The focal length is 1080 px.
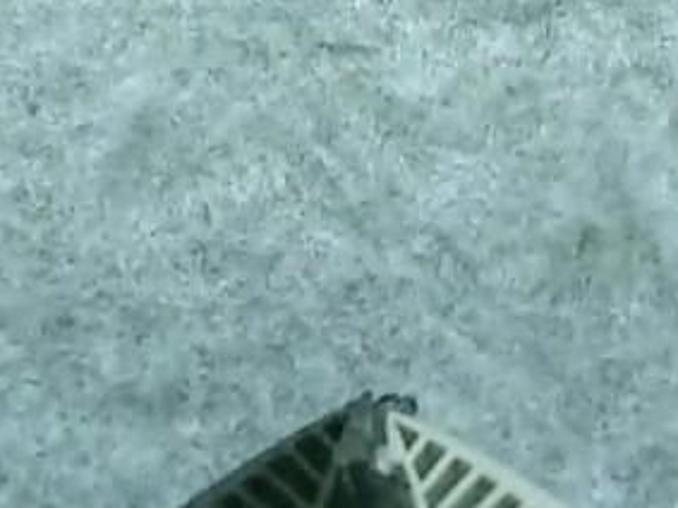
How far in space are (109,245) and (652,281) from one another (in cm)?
7.9

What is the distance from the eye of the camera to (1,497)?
154mm

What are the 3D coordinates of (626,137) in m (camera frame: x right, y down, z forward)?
(0.043, -0.017, 0.157)

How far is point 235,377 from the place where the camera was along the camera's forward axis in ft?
0.507

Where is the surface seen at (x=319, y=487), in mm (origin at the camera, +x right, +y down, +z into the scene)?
(-2, 25, 117)

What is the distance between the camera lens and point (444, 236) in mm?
156

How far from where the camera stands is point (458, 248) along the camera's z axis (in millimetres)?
156

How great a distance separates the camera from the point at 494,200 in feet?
0.514

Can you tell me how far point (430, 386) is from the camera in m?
0.152

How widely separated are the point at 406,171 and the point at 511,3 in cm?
3.1

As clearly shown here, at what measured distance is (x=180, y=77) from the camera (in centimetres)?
16.5

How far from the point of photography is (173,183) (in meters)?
0.162

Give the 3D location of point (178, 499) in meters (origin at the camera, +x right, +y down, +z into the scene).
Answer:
(-0.022, 0.034, 0.152)

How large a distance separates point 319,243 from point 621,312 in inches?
1.76

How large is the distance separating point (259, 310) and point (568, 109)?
0.054 metres

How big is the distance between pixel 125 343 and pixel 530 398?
5.8cm

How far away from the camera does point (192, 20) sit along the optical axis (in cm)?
16.7

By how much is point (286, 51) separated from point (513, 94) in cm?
3.5
